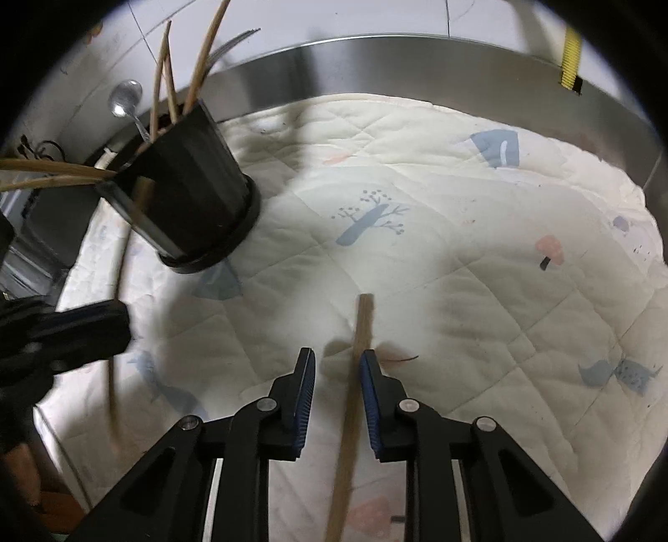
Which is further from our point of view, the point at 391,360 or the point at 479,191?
the point at 479,191

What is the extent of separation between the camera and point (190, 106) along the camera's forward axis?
121 mm

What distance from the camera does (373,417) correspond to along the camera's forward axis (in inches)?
3.20

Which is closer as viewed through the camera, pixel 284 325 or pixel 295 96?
pixel 284 325

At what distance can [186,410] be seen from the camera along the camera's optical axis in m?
0.14

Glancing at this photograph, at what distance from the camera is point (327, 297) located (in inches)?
6.19

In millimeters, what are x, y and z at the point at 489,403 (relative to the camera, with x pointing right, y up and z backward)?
(81, -62, -108)

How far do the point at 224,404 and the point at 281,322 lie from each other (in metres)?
0.07

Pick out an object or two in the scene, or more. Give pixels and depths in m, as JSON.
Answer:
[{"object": "lighter chopstick", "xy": [363, 326], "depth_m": 0.144}, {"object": "quilted mat", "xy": [480, 249], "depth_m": 0.149}]

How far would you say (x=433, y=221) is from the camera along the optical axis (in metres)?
0.17

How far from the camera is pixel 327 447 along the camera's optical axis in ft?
0.38

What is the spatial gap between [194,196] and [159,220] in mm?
31

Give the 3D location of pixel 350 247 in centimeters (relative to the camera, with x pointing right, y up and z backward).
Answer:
(1.0, 2.7, -17.1)

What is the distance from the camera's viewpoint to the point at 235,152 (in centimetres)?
25.7

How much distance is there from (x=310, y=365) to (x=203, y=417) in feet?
0.30

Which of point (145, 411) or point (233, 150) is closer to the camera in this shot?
point (145, 411)

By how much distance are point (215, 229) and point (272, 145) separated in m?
0.13

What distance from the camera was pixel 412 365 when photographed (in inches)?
5.04
